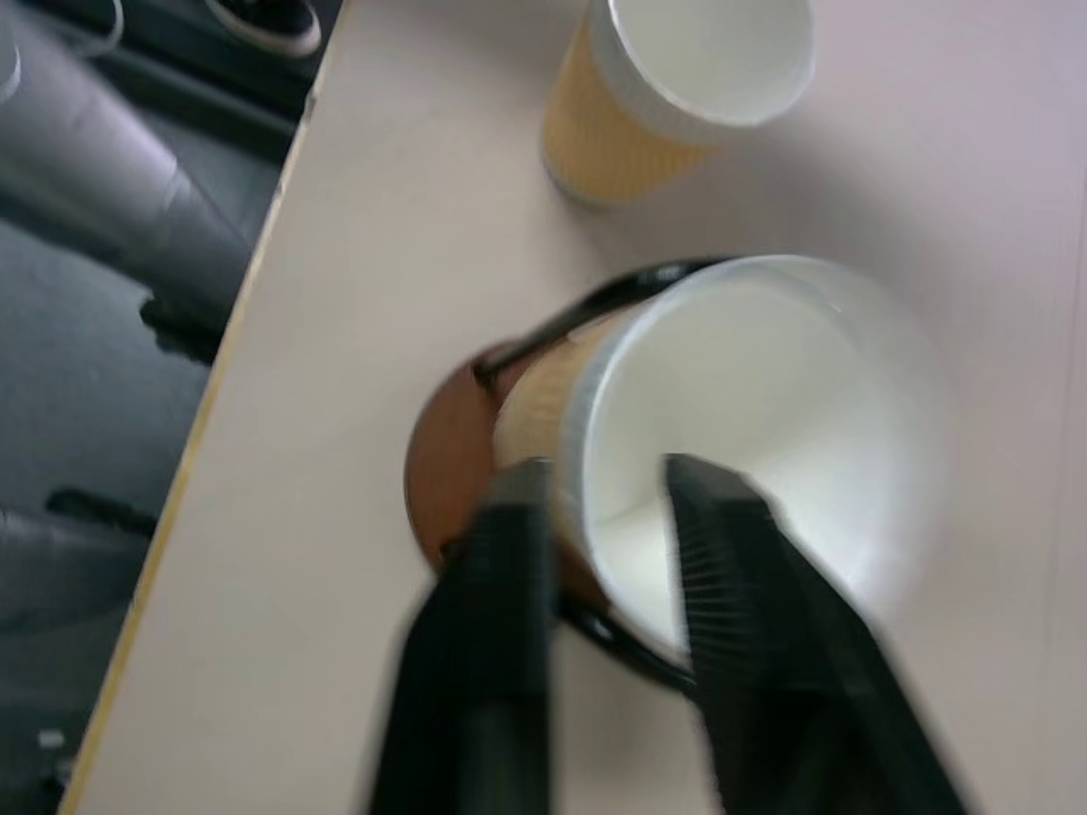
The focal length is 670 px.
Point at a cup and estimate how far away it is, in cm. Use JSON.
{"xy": [741, 51], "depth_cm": 22.9}
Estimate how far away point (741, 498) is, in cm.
8.2
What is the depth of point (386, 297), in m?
0.247
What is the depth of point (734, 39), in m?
0.230
